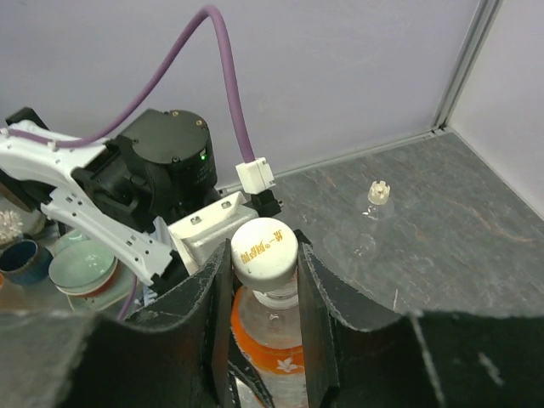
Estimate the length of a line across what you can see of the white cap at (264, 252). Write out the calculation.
Real span ~ 3.1 cm
Endpoints: (264, 218), (264, 291)
Apparent span = 291 - 218 = 73 px
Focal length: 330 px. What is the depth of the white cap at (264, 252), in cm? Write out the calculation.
Depth = focal length * real span / apparent span = 330 * 3.1 / 73 = 14.0 cm
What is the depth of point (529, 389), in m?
0.030
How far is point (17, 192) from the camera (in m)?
0.427
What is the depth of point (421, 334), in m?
0.034
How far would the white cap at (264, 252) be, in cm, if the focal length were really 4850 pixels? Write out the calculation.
Depth = focal length * real span / apparent span = 4850 * 3.1 / 73 = 206.0 cm
